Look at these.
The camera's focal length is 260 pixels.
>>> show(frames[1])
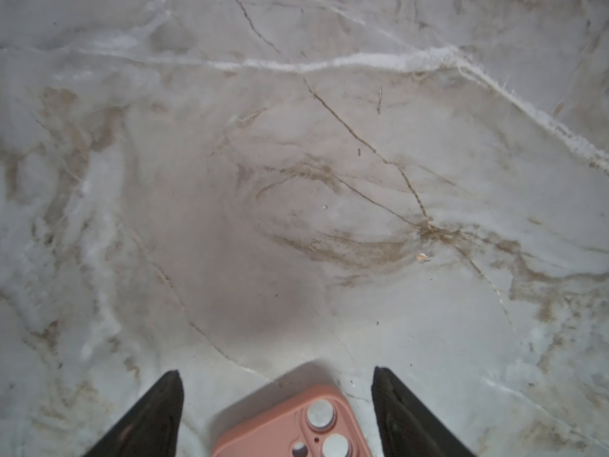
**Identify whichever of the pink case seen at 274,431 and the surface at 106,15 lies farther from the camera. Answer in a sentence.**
It's the surface at 106,15.

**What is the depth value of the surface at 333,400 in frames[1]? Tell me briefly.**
0.130 meters or so.

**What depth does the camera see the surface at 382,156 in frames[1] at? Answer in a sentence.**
That's 0.153 meters.

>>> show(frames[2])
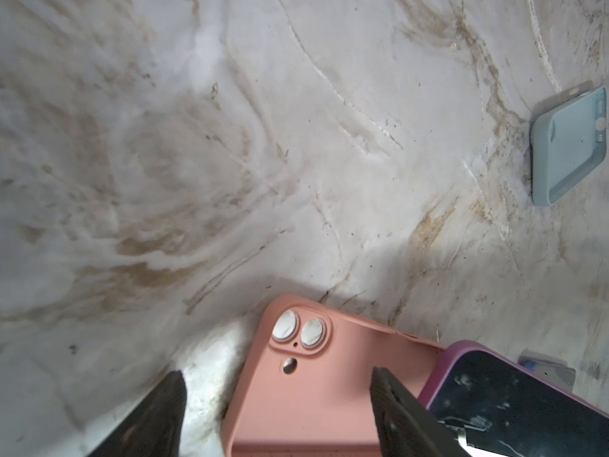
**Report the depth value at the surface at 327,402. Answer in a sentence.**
The camera is 0.138 meters from the surface at 327,402.

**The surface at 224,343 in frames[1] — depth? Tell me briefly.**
Estimated at 0.128 meters.

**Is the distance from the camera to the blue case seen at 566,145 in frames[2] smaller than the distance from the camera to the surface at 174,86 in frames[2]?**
no

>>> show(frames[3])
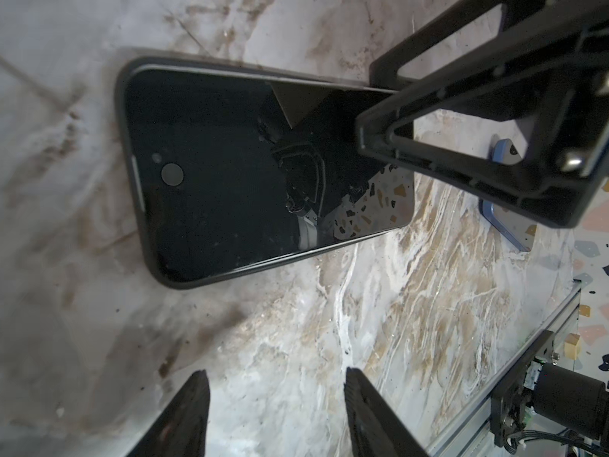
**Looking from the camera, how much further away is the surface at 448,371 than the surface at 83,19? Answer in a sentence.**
It's 0.167 meters farther away.

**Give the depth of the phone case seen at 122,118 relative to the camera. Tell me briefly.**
0.082 meters from the camera.

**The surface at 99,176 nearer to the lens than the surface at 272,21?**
yes

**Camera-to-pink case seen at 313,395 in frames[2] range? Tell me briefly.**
Around 0.133 meters.

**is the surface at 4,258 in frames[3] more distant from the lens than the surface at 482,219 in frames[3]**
no

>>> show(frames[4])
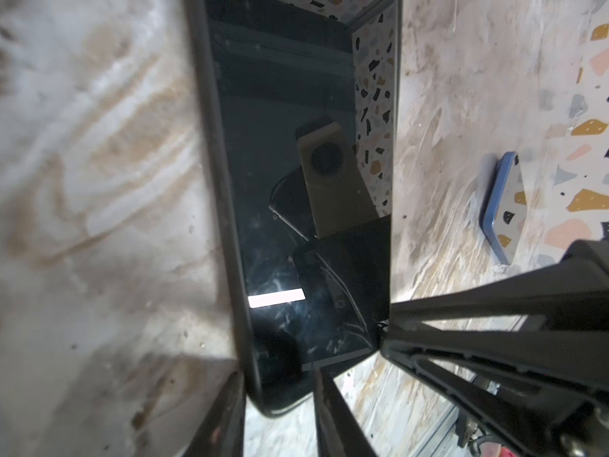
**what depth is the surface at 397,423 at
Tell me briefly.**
Somewhere near 0.200 meters.

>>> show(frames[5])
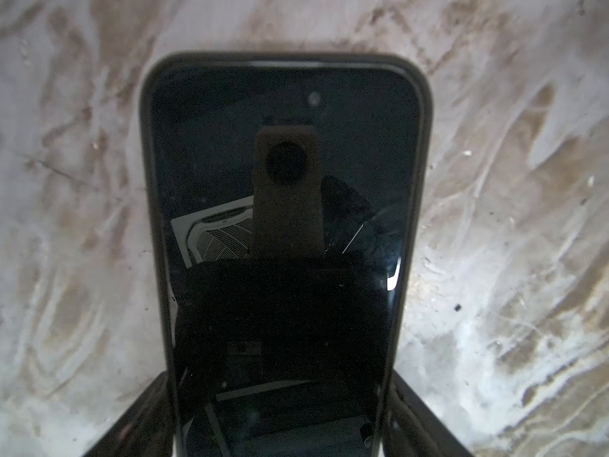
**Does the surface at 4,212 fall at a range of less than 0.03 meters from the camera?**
no

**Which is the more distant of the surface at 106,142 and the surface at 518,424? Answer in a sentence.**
The surface at 518,424, it's more distant.

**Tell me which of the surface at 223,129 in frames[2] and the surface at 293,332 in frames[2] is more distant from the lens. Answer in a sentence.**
That would be the surface at 293,332 in frames[2].

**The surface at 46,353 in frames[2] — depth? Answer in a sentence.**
It's 0.075 meters away.

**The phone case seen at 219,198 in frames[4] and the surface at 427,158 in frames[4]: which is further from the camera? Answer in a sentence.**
The surface at 427,158 in frames[4], it's more distant.

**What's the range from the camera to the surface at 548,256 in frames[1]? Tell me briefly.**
0.157 meters, roughly.

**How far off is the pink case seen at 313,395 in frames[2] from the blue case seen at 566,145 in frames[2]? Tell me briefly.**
About 0.321 meters, straight-line.

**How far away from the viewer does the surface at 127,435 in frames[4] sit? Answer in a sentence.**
I'd say 0.067 meters.

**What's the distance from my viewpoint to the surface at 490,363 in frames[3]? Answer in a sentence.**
Its depth is about 0.305 meters.

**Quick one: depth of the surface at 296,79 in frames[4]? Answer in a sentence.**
It's 0.091 meters away.

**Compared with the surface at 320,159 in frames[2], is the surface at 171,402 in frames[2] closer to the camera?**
yes

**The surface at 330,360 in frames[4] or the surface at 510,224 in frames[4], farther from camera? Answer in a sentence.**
I'd go with the surface at 510,224 in frames[4].

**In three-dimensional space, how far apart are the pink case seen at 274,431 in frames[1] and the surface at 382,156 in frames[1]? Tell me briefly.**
Looks like 0.148 meters.

